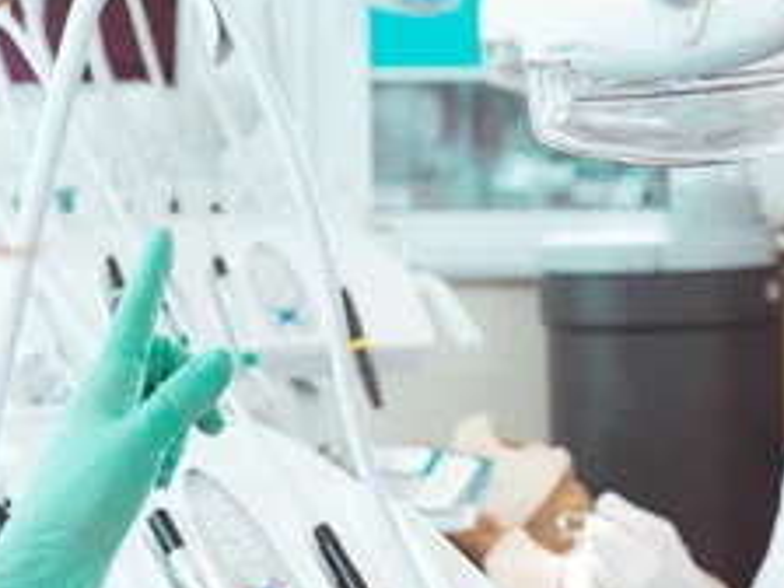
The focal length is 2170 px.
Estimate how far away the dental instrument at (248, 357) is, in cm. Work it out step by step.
Opposite edges: (211, 244), (266, 418)
Physical size ≈ 23.1 cm
Size in the image = sqrt((266 - 211)^2 + (418 - 244)^2) = 182 px
Depth = focal length * physical size / size in the image = 2170 * 23.1 / 182 = 275.4 cm
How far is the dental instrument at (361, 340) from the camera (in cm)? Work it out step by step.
Opposite edges: (344, 287), (378, 409)
Physical size ≈ 16.4 cm
Size in the image = sqrt((378 - 344)^2 + (409 - 287)^2) = 127 px
Depth = focal length * physical size / size in the image = 2170 * 16.4 / 127 = 280.2 cm
